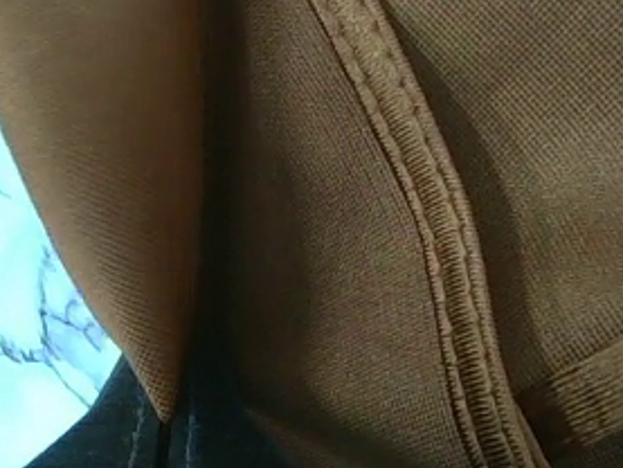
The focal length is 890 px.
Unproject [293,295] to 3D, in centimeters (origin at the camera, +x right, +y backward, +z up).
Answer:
(-0.3, -12.8, -0.9)

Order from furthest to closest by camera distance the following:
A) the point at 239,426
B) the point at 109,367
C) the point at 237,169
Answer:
the point at 109,367
the point at 237,169
the point at 239,426

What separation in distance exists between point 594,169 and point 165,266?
0.182 ft

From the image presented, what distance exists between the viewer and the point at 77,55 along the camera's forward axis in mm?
111

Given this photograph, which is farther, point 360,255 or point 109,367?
point 109,367

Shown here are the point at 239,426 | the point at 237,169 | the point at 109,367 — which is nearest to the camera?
the point at 239,426

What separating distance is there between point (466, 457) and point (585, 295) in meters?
0.025

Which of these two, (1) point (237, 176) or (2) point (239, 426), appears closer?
(2) point (239, 426)

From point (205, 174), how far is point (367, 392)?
4.0 cm

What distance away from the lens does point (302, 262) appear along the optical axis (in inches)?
4.96

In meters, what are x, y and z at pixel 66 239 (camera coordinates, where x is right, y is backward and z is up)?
(-0.033, -0.115, -0.001)

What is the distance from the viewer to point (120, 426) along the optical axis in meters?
0.101

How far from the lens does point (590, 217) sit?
0.106 meters

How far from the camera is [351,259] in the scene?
12.1 cm

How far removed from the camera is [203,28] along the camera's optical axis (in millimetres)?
127

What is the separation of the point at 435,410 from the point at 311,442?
2.2 centimetres

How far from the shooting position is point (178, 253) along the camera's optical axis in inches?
4.81

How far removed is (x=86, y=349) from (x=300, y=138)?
0.254 ft

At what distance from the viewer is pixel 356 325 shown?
122 mm

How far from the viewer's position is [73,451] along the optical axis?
92 mm

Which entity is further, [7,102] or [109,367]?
[109,367]

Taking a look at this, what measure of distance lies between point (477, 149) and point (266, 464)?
1.84 inches

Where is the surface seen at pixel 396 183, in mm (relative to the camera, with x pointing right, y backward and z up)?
(11, -115, 6)
